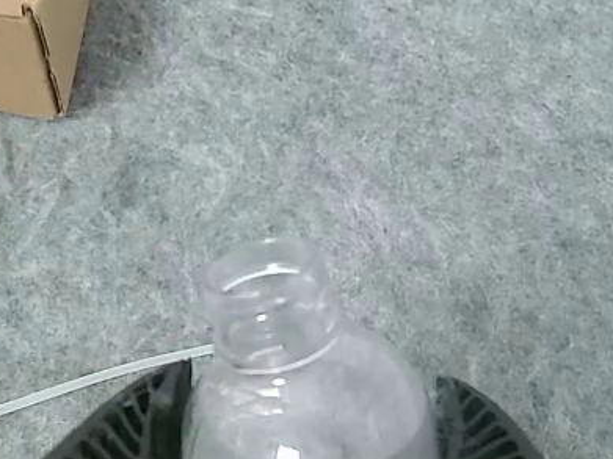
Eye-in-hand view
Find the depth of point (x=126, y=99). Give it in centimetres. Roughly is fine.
25 centimetres
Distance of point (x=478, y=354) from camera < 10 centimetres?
No
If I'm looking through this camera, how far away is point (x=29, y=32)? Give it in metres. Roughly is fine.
0.20 metres
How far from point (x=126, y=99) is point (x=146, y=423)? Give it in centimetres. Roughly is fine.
16 centimetres
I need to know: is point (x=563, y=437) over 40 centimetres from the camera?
No
